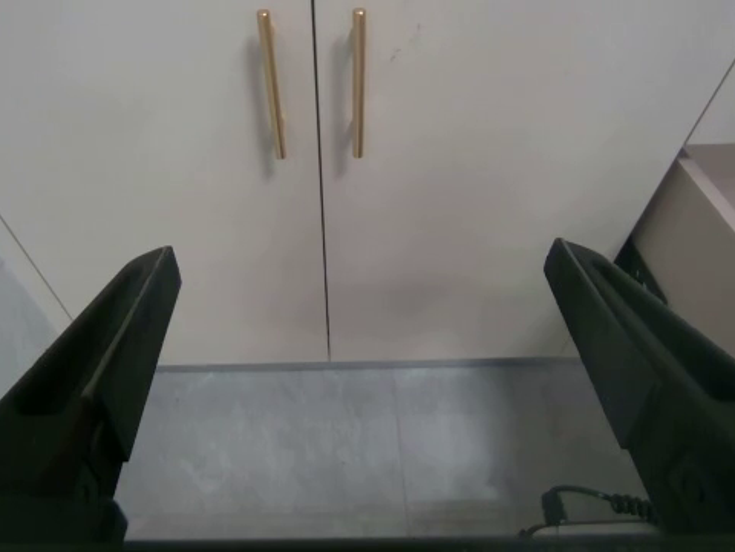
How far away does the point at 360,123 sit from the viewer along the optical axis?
470mm

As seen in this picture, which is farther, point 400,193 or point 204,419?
point 204,419

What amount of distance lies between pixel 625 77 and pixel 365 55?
252mm

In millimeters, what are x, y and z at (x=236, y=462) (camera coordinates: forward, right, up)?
(829, -225, -319)

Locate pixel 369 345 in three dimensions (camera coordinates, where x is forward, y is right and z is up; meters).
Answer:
(0.812, 0.001, -0.114)

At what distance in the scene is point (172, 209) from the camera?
56.2 centimetres

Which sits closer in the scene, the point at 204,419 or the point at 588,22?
the point at 588,22

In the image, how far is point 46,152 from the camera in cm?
49.3

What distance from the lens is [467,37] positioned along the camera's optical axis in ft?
1.452

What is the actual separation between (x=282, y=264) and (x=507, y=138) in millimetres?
309

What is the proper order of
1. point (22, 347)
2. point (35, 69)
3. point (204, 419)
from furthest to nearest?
point (204, 419), point (22, 347), point (35, 69)

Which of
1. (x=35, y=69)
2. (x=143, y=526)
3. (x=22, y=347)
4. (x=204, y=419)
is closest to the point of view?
(x=35, y=69)

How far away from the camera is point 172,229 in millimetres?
585

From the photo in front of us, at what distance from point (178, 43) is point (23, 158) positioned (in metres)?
0.225

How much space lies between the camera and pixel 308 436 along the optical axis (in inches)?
34.20

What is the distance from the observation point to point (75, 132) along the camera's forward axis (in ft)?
1.572

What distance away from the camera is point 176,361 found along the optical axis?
81.1 centimetres

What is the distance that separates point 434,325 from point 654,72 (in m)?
0.432

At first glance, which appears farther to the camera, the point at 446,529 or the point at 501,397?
the point at 501,397

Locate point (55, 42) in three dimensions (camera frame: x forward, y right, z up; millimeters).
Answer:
(412, -273, 205)

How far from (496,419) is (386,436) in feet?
0.666

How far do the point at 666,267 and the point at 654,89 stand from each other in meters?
0.221

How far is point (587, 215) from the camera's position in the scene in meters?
0.621
